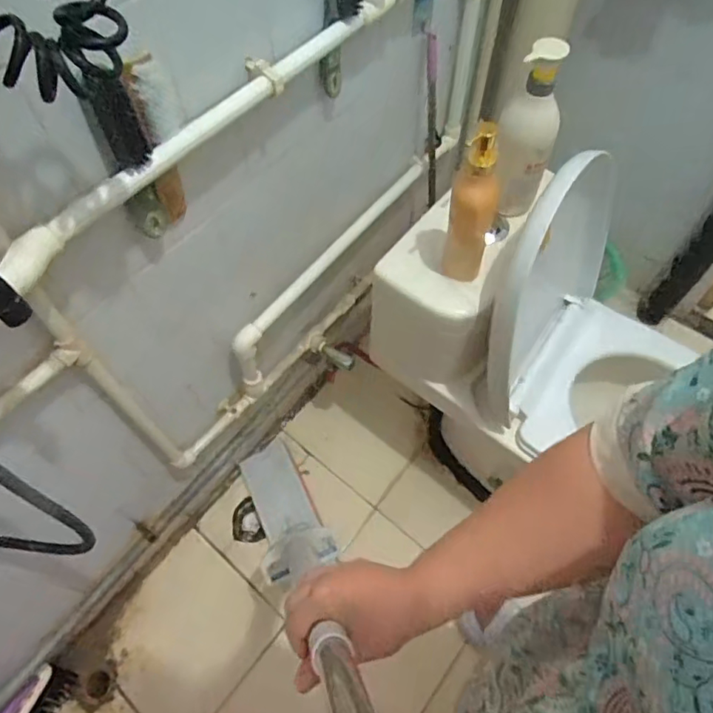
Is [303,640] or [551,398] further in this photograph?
[551,398]

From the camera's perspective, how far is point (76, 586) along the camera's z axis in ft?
3.352

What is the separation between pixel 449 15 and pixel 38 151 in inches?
32.70

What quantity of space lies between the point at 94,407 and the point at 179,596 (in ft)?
1.931

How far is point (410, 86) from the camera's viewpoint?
0.934m

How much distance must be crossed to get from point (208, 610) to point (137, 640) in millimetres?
150

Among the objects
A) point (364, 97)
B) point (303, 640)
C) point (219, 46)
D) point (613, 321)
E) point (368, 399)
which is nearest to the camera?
point (303, 640)

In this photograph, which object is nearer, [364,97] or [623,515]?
[623,515]

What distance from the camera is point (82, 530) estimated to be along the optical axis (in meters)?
0.669

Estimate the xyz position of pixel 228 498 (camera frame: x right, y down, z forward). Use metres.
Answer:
(-0.305, 0.331, 1.318)

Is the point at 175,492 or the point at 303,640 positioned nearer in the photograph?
the point at 303,640

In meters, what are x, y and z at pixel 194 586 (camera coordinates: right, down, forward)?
(-0.342, 0.477, 1.180)

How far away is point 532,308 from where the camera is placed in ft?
3.367

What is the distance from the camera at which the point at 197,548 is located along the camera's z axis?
1.228 metres

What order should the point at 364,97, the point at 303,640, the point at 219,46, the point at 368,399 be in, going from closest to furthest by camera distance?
the point at 303,640 → the point at 219,46 → the point at 364,97 → the point at 368,399

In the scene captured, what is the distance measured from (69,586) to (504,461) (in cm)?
92.4

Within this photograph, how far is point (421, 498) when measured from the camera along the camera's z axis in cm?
132.5

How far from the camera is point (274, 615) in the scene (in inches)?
47.45

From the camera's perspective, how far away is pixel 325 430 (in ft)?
4.586

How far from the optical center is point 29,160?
0.484 metres

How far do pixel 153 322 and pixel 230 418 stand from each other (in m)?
0.328

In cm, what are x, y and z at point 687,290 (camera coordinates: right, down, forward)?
(82.3, -16.9, 139.7)

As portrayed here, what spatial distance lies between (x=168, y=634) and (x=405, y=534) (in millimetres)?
546
